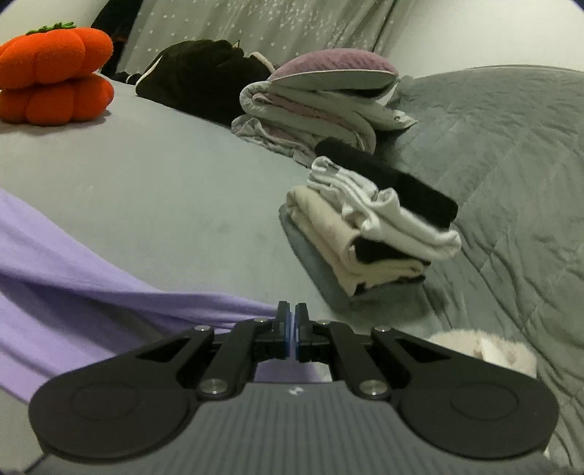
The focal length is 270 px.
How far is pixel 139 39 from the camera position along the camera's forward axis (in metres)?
1.73

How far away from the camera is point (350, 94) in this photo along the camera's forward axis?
0.82 metres

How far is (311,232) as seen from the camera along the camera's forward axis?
1.174 feet

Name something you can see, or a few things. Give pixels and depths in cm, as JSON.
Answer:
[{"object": "grey quilt", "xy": [504, 153], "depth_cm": 43.0}]

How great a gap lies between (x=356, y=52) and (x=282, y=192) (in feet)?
1.77

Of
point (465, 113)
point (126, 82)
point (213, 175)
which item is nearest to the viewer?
point (213, 175)

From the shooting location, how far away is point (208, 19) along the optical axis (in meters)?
1.73

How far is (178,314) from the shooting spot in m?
0.16

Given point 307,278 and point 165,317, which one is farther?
point 307,278

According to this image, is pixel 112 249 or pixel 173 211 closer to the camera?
pixel 112 249

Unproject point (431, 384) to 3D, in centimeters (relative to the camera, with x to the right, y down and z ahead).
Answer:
(3.3, 3.4, 5.2)

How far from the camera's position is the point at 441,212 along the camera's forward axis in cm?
30.5

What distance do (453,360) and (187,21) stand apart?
2.84 metres

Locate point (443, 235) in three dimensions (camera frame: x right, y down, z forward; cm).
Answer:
(18.9, -0.8, 30.6)

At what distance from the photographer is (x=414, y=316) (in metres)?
0.34

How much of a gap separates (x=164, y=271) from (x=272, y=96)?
801mm

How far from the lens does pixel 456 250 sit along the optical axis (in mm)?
319

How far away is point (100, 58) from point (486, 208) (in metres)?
0.89
